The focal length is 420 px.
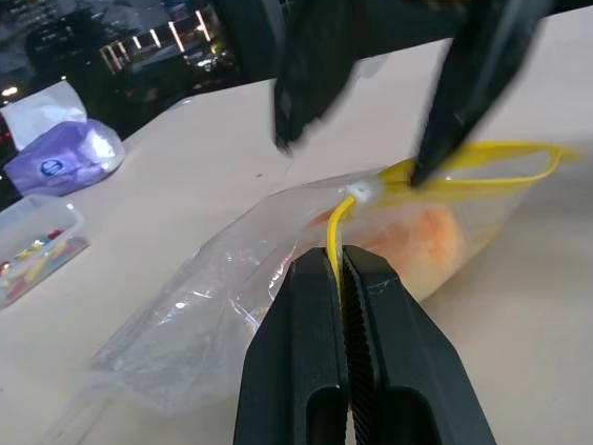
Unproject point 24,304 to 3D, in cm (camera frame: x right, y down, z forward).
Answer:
(-21.8, 6.6, 32.7)

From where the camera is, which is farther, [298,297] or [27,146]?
[27,146]

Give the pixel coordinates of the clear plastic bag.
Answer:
(271, 286)

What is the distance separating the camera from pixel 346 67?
0.142 metres

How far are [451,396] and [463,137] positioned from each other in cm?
6.4

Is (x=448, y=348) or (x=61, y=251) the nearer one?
(x=448, y=348)

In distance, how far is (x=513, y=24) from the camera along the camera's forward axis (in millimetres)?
101

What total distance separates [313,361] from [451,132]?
6.8 centimetres

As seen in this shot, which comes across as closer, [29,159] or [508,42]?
[508,42]

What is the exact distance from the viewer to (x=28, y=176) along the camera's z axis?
0.498m

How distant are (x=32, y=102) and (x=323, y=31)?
529mm

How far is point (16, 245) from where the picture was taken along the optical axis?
0.409m

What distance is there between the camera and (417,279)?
0.149 metres

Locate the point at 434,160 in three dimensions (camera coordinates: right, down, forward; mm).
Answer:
(35, -16, 106)

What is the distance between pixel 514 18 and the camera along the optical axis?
100 mm

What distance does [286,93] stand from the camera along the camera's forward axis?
0.138 metres

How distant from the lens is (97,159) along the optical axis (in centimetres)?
52.0

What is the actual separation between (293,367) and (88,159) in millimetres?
532
